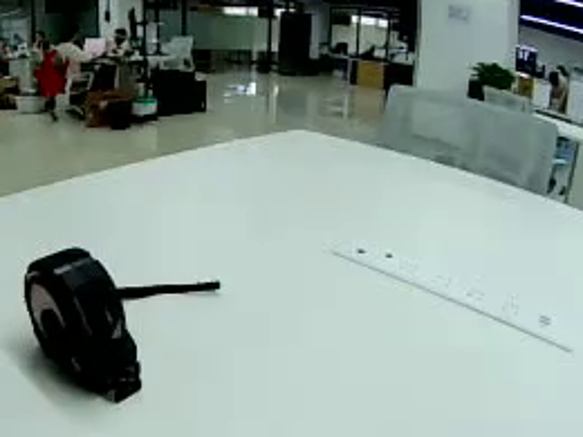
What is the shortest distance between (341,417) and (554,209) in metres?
0.815

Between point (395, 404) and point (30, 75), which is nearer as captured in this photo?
point (395, 404)

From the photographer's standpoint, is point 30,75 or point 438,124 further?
point 30,75

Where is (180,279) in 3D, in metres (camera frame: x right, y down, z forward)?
(-0.111, 0.061, 0.462)

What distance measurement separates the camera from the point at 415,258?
577 mm

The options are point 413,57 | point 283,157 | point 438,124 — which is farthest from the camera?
point 413,57

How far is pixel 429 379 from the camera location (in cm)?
35.9

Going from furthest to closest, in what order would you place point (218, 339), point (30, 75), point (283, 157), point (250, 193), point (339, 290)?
point (30, 75), point (283, 157), point (250, 193), point (339, 290), point (218, 339)

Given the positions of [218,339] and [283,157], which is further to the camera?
[283,157]

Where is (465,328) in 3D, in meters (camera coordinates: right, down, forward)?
(0.176, 0.103, 0.440)

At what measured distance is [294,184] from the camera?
0.812 metres

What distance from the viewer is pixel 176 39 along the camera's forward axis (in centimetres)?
565.1

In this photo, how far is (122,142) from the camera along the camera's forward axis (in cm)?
395.7

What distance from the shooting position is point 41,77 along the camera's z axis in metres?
4.735

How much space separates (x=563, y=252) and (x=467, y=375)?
0.430 m

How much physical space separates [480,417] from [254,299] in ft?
0.771

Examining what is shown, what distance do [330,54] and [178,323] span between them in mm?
6466

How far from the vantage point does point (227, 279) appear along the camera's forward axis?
475 millimetres

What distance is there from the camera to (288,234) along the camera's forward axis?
1.966 ft

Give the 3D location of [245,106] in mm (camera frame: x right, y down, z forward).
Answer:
(-494, -1292, 5341)

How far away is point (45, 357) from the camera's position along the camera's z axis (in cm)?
31.8

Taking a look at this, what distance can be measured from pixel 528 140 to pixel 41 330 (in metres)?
1.086

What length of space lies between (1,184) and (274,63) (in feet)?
13.987
